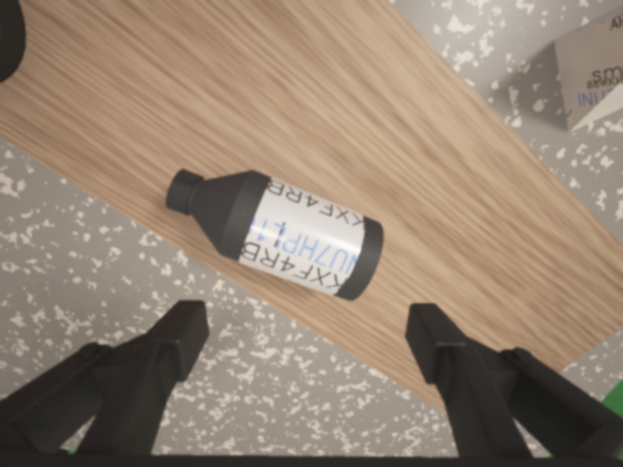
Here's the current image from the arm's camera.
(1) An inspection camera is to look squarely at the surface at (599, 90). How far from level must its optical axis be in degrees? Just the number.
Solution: 0
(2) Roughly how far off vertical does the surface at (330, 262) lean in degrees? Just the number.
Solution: 85
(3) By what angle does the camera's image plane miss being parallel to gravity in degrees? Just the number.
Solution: 70
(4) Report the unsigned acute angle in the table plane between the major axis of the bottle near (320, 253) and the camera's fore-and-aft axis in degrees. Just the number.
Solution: 63
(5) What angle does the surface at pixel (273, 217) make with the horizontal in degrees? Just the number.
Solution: 29
